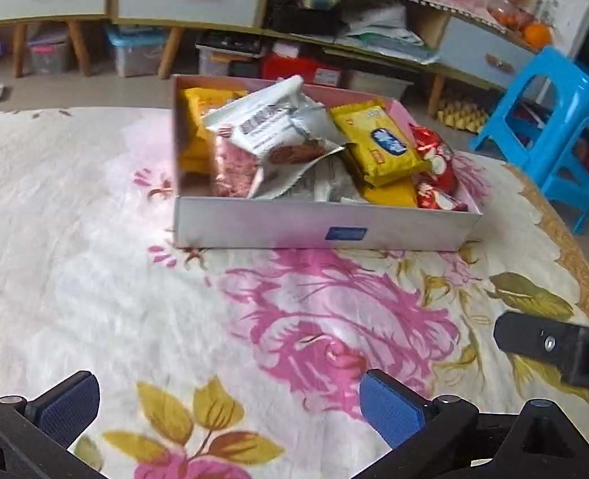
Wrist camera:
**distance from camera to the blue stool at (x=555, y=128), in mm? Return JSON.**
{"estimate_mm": 969}

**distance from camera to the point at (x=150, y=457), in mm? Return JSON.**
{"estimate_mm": 188}

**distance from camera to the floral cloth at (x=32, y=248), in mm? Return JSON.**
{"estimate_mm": 257}

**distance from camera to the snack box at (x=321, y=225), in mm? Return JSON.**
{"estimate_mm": 300}

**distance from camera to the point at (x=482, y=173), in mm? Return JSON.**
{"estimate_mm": 494}

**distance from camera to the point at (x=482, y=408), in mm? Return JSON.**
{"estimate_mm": 257}

